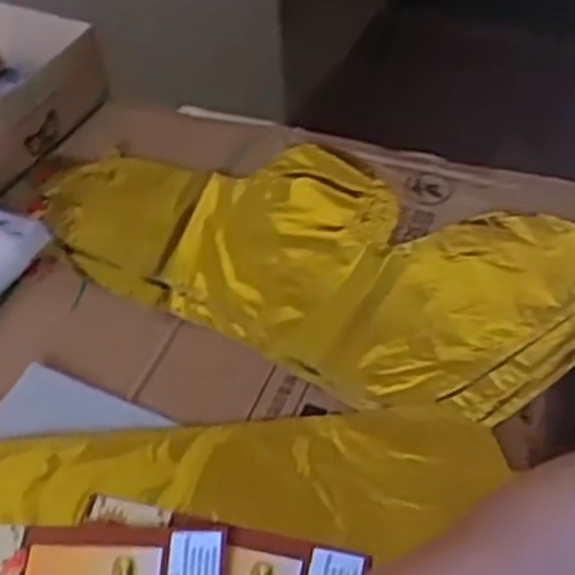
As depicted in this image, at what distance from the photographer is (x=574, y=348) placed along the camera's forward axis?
61.6cm

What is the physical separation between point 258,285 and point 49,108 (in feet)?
0.858

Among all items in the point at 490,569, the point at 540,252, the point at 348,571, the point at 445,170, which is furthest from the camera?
the point at 445,170

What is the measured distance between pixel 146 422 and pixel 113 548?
0.323 ft

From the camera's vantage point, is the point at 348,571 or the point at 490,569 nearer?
the point at 490,569

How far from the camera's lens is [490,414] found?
1.864 ft

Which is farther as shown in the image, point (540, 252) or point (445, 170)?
point (445, 170)

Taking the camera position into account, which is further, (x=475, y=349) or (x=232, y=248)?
(x=232, y=248)

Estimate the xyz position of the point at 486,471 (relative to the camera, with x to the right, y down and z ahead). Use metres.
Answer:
(0.122, 0.113, 0.538)

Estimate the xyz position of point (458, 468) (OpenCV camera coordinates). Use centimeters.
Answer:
(10.6, 11.1, 54.1)

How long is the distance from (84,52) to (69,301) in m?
0.253

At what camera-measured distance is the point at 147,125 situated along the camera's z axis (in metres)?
0.806

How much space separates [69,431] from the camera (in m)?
0.552

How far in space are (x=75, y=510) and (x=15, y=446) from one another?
0.195 ft

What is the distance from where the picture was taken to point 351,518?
528 millimetres

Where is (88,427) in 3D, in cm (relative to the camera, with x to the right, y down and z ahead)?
(-12.8, 8.9, 55.7)

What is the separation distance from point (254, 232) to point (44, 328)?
0.584 ft

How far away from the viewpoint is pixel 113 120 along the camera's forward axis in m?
0.801

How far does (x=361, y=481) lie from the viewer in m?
0.542

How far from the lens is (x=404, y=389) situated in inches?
22.91

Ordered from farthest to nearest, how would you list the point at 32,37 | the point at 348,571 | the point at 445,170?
the point at 32,37 → the point at 445,170 → the point at 348,571

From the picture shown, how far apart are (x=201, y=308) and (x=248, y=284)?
0.047 m

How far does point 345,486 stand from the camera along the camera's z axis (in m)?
0.541
